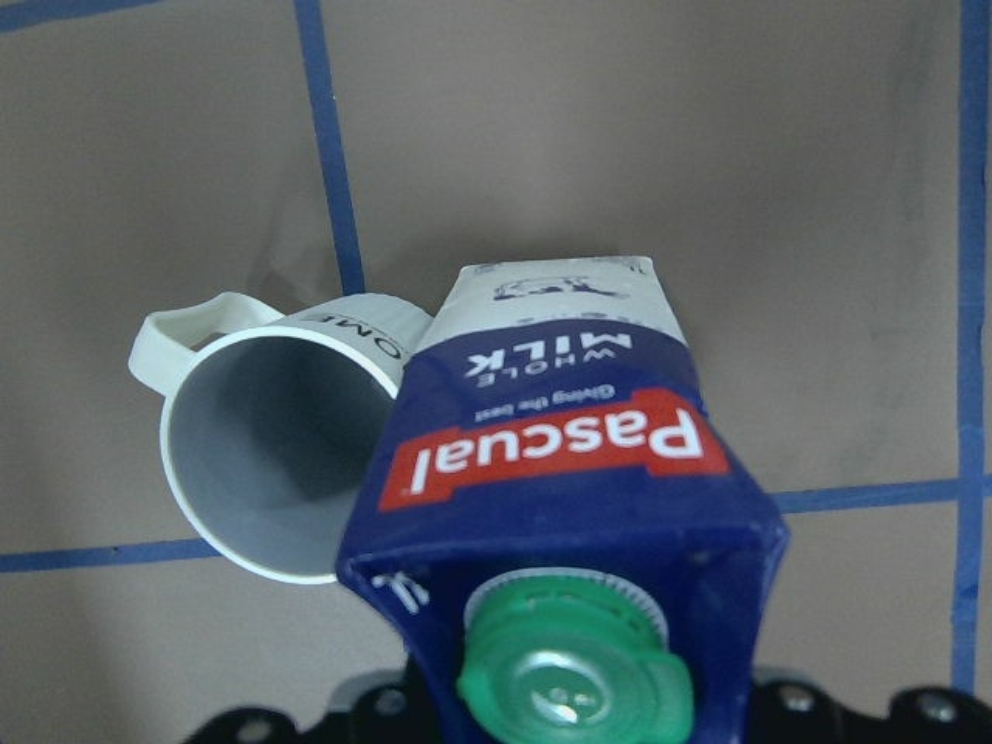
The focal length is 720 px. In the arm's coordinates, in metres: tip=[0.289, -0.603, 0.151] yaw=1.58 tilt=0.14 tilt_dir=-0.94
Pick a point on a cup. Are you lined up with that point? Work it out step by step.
Cup: pixel (276, 409)
Spot straight below the gripper: (569, 447)
Offset right in the picture ≈ -0.115 m
Offset up in the picture ≈ 0.023 m
Picture right, in the arm's axes = (cos(yaw), sin(yaw)) = (cos(1.58), sin(1.58)) = (-0.009, 1.000)
Picture up, in the arm's axes = (-sin(yaw), cos(yaw)) = (-1.000, -0.009)
Move = offset right * picture right + offset up * picture up = -0.115 * (-0.009, 1.000) + 0.023 * (-1.000, -0.009) = (-0.022, -0.115) m
Goal = tip + move = (0.289, -0.603) + (-0.022, -0.115) = (0.267, -0.718) m
Length of the move = sqrt((-0.022)^2 + (-0.115)^2) = 0.117 m
Lined up (within 0.02 m)? 0.117 >= 0.02, so no
